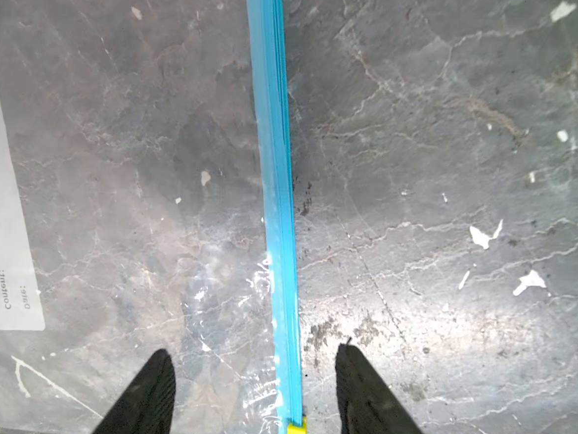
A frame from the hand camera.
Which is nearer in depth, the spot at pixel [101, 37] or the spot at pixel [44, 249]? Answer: the spot at pixel [101, 37]
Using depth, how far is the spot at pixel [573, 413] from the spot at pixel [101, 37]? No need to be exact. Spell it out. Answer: twenty-four centimetres
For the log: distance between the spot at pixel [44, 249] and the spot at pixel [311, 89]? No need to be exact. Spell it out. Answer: fifteen centimetres
